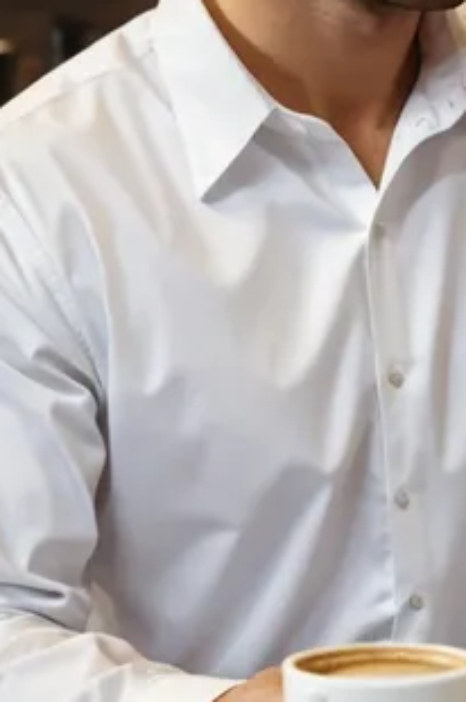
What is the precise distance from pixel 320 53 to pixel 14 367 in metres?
0.42

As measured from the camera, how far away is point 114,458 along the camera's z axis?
5.50ft

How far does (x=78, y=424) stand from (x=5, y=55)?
2199 millimetres

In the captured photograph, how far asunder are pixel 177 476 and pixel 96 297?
0.15m

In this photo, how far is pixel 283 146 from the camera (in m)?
1.78

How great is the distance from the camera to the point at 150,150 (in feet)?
5.75

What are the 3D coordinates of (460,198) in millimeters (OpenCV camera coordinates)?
(187, -125, 1835)

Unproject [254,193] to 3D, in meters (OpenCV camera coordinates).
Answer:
(0.02, -0.12, 1.76)

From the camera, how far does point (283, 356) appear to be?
1.71 metres

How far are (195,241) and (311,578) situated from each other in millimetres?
271

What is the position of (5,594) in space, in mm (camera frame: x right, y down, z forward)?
(-157, 167, 1568)

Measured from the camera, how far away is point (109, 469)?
5.54ft

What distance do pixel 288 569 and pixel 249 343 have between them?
17cm

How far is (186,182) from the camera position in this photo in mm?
1746

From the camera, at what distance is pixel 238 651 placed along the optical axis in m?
1.73

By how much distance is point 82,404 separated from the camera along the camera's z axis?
5.36 ft

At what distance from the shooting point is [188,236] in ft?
5.62

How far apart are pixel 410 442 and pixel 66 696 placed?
42 cm
